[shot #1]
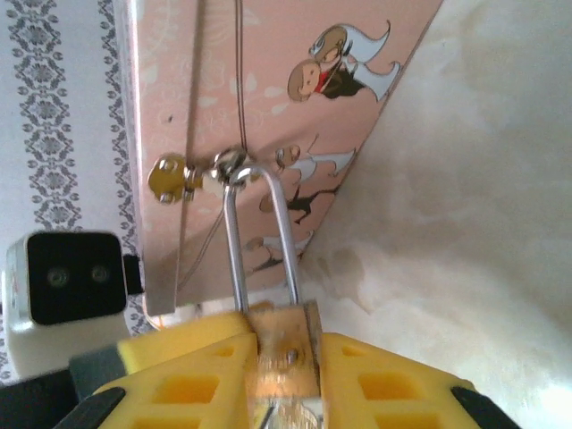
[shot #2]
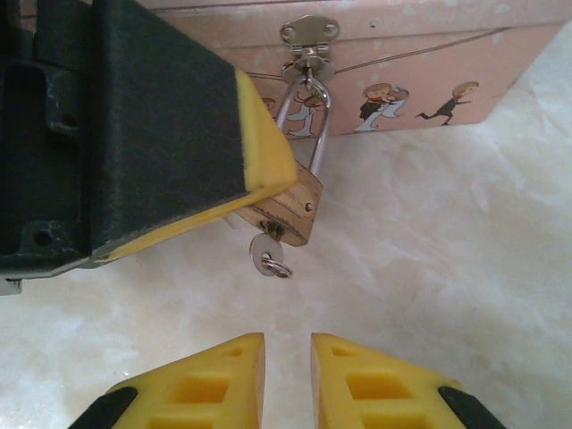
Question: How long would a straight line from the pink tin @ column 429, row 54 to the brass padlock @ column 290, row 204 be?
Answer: 9.3 cm

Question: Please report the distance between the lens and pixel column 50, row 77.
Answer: 6.8 cm

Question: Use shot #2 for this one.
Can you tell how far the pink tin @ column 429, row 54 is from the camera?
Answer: 15.0 cm

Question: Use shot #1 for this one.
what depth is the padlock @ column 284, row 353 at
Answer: 9.4 cm

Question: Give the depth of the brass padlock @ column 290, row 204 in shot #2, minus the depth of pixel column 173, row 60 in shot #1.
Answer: 4.0 cm

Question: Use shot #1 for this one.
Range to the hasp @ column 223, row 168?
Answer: 11.3 cm

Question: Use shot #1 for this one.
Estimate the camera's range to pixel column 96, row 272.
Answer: 16.8 cm

